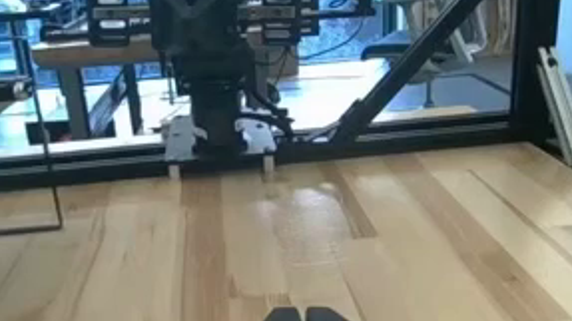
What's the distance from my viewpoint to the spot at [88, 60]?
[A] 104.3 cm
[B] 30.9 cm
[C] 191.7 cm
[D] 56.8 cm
C
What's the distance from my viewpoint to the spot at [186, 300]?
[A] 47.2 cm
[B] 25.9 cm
A
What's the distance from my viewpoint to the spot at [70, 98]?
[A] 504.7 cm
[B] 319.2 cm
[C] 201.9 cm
C
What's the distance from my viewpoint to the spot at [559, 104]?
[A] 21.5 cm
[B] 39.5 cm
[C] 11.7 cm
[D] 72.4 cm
D
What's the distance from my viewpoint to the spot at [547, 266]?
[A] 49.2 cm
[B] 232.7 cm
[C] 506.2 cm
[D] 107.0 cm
A
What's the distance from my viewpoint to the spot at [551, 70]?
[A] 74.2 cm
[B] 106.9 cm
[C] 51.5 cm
A
